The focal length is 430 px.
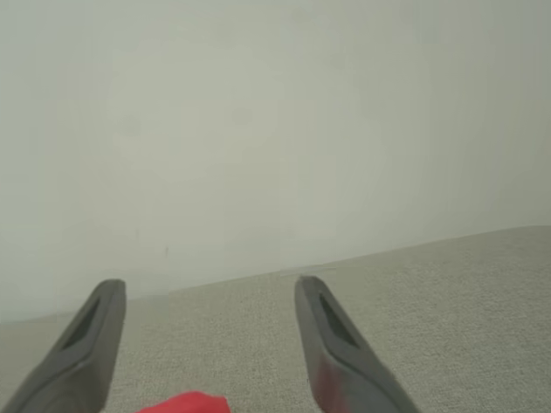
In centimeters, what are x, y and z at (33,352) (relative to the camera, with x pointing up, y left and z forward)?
(-13.3, 22.5, 36.2)

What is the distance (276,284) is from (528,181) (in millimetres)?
397

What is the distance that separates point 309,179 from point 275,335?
0.999 ft

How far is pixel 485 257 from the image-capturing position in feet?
1.40

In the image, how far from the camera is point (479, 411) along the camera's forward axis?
235 millimetres

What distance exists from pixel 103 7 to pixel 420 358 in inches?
20.51

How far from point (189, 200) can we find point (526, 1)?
0.47 meters

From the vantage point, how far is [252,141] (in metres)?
0.58

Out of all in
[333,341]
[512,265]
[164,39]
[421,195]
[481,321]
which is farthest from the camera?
[421,195]

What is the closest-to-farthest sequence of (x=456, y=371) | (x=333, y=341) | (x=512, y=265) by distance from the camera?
(x=333, y=341) → (x=456, y=371) → (x=512, y=265)

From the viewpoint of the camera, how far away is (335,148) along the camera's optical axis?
0.59 meters

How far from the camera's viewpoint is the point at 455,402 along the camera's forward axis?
0.796 feet

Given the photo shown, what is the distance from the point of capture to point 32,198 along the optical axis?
58.2 cm

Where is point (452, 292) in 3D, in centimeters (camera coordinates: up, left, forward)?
(-7.1, -14.6, 36.4)

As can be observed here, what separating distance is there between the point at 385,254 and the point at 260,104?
24.6 cm

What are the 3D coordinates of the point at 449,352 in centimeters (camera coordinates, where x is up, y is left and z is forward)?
(-9.7, -11.5, 28.6)

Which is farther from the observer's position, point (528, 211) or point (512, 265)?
point (528, 211)

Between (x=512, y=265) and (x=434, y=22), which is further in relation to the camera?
(x=434, y=22)

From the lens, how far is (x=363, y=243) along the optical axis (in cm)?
62.3

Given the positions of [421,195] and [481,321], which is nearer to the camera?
[481,321]

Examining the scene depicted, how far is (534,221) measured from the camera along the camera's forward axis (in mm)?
629

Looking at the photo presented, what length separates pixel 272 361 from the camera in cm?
29.8

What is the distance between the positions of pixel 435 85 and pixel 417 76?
0.98 inches
